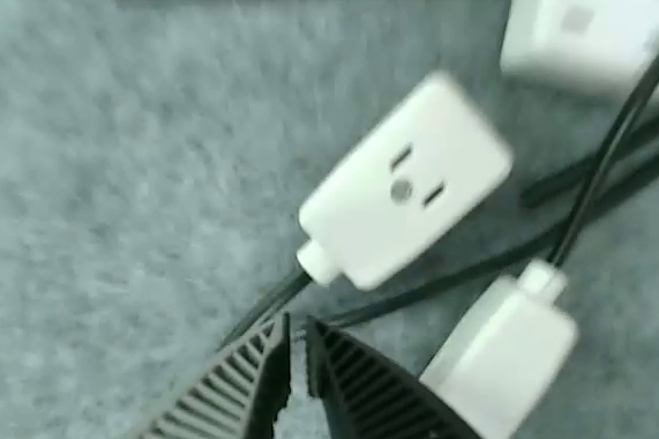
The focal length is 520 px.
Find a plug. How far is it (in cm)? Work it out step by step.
Location: (434, 157)
Endpoints: (306, 271), (482, 114)
Span in the image = √((482 - 306)² + (271 - 114)²) = 236 px
True span ≈ 5.8 cm
Distance from the camera = focal length × true span / span in the image = 520 × 5.8 / 236 = 12.8 cm
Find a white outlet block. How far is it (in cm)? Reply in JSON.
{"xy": [588, 27], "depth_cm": 12.0}
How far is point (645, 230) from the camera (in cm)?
15.1
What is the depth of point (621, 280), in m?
0.155
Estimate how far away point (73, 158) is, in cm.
14.5
